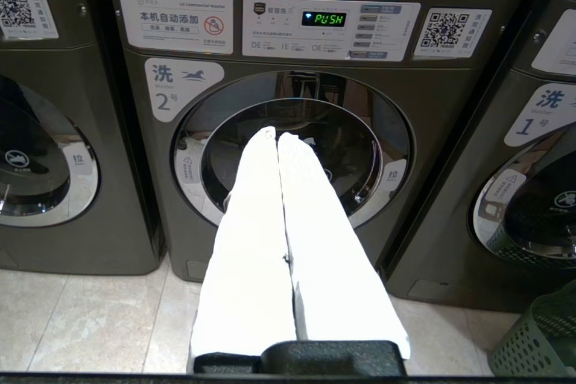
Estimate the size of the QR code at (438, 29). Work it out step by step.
True size ≈ 6.5 cm
Edges: (424, 29), (463, 31)
Size in pixels = √((463 − 424)² + (31 − 29)²) = 39 px
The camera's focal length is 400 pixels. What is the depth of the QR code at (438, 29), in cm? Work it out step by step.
Distance from the camera = focal length × true size / size in pixels = 400 × 6.5 / 39 = 66.7 cm
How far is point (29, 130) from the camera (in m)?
0.881
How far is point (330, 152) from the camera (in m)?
0.871
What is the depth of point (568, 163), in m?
0.804
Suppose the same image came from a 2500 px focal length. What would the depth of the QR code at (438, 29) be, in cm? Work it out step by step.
Distance from the camera = focal length × true size / size in pixels = 2500 × 6.5 / 39 = 416.7 cm
